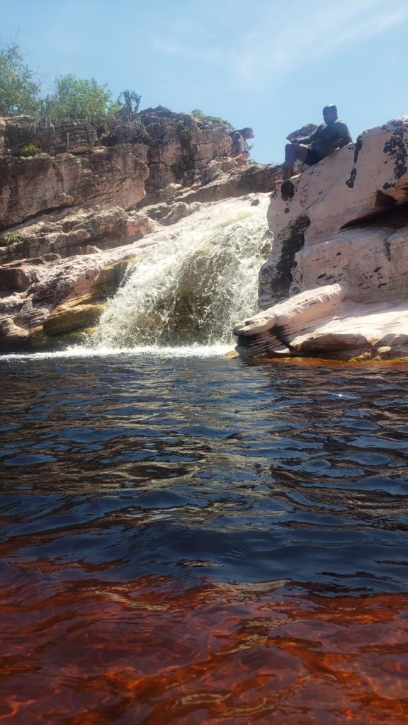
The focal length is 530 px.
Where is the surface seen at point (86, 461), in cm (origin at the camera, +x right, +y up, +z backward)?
(-89, -76, -400)

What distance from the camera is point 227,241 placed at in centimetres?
1590

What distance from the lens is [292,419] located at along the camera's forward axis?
4.92 meters

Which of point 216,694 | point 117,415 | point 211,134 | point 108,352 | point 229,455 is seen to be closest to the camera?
point 216,694

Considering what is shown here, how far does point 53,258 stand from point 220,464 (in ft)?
67.1

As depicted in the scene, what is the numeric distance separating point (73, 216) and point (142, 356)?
16593 millimetres

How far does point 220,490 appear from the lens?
10.7 ft

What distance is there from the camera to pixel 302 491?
10.3 ft

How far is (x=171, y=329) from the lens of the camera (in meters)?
14.9

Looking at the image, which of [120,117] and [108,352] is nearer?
[108,352]

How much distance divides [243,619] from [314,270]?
33.8ft

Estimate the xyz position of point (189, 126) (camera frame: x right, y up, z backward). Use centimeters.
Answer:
(-89, 1441, -3206)

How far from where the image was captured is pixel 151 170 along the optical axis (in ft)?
103

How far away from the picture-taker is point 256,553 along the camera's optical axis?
242 centimetres

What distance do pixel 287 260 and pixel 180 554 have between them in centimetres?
1063

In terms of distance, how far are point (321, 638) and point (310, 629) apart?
0.19 feet

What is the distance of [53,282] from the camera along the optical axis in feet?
62.9

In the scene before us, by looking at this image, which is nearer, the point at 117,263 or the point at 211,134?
the point at 117,263

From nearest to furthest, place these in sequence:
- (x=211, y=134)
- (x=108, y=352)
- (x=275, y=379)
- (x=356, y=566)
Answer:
(x=356, y=566) → (x=275, y=379) → (x=108, y=352) → (x=211, y=134)

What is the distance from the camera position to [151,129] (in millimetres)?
32312

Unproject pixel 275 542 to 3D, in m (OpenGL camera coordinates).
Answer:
(0.34, -0.86, -2.51)

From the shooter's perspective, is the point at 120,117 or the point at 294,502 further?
the point at 120,117

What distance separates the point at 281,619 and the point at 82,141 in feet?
97.5
